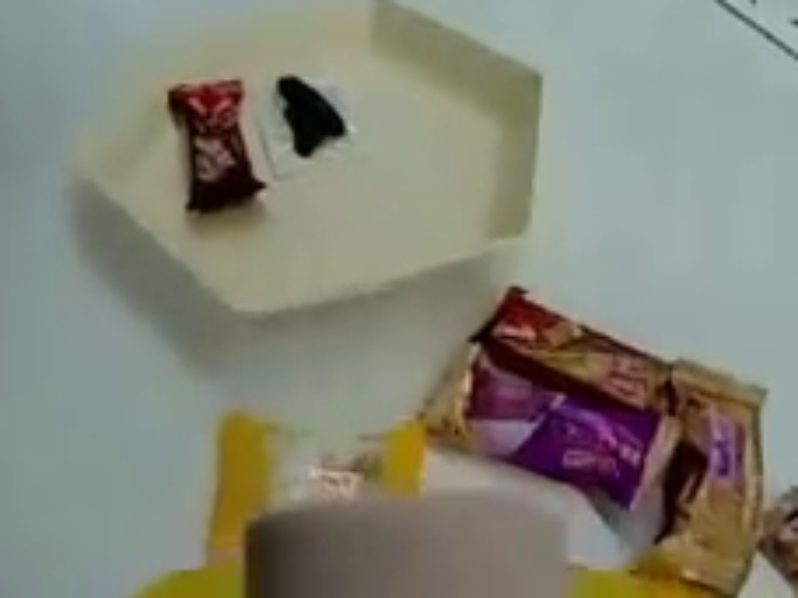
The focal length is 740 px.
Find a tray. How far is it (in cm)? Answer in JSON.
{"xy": [432, 180], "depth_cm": 34.0}
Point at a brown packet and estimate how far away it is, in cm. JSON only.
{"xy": [712, 494], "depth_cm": 22.7}
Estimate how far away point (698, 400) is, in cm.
25.5
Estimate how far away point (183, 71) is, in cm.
37.0
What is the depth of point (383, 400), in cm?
26.6
